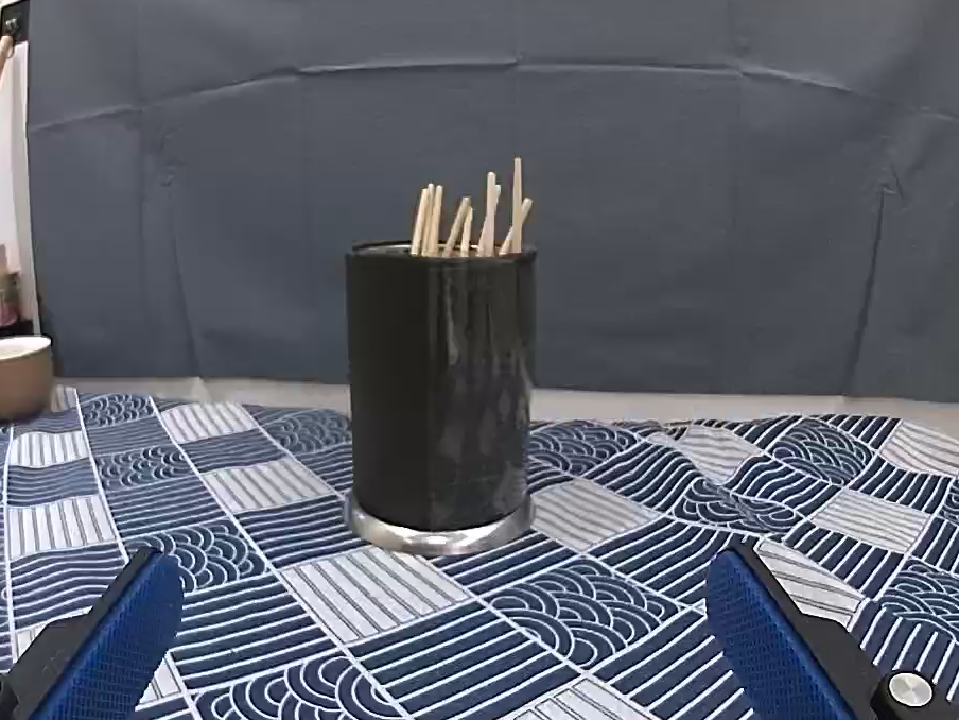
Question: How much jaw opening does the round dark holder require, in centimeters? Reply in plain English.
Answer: Around 9.9 centimeters, I'd say.

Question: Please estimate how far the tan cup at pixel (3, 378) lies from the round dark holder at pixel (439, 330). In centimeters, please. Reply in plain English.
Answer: 45.1 centimeters or so.

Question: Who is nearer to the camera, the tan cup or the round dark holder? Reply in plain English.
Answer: Should be the round dark holder.

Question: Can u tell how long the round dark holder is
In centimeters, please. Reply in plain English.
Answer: It measures roughly 16.1 centimeters.

